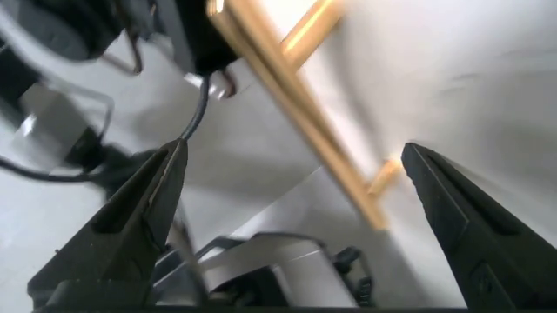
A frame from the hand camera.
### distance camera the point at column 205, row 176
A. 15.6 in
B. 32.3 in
B

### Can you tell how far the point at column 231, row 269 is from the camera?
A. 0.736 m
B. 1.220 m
A

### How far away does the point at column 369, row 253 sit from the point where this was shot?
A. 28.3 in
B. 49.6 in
A

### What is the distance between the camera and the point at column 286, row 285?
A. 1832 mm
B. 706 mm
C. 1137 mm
B

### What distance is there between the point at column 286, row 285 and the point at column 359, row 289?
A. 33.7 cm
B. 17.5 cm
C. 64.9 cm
B

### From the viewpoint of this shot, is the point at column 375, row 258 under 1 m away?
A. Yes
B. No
A

